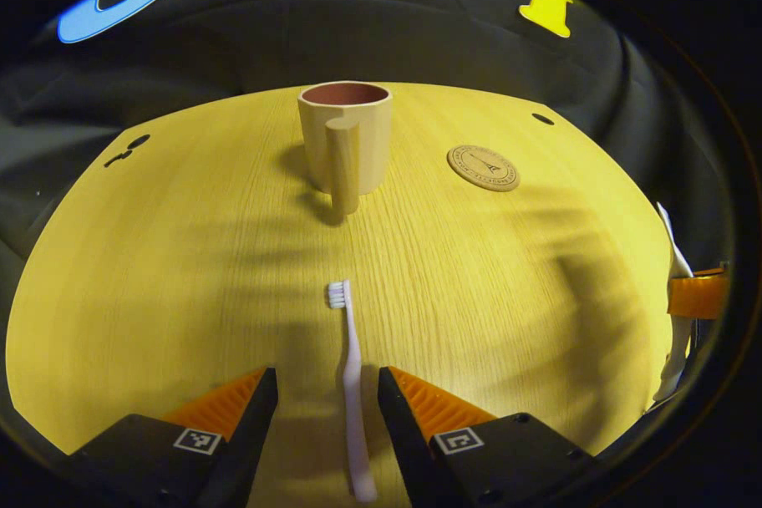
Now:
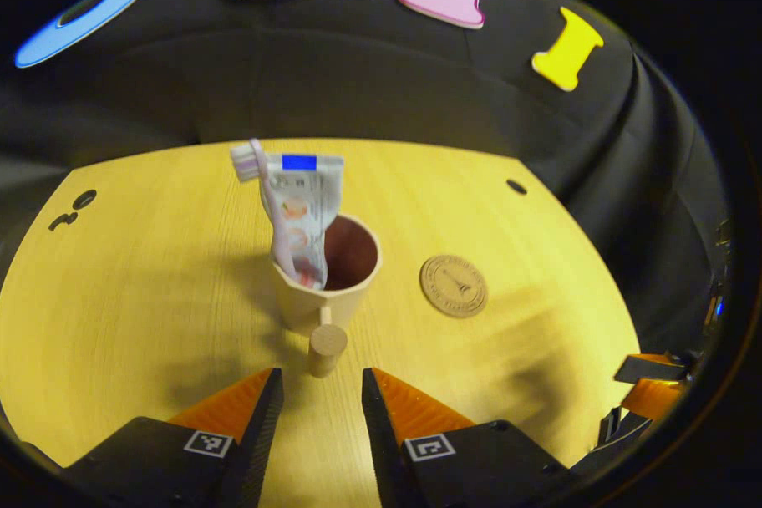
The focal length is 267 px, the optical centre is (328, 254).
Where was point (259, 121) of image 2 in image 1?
[294, 72]
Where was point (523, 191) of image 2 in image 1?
[550, 123]
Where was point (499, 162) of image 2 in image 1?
[525, 103]
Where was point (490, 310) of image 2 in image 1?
[524, 190]
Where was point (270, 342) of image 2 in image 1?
[300, 198]
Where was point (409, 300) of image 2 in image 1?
[438, 172]
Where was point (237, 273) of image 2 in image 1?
[276, 157]
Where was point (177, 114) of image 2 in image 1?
[224, 69]
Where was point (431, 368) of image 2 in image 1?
[468, 226]
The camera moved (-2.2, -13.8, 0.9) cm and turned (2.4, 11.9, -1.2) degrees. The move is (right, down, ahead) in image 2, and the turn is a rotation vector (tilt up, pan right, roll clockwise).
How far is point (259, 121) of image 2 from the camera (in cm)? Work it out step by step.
Match in image 1: (294, 72)
Lens distortion: too large to triangulate
Depth by eye ≈ 38.9 cm
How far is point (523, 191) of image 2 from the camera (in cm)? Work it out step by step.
Match in image 1: (550, 123)
Lens distortion: too large to triangulate
Depth by eye ≈ 44.4 cm
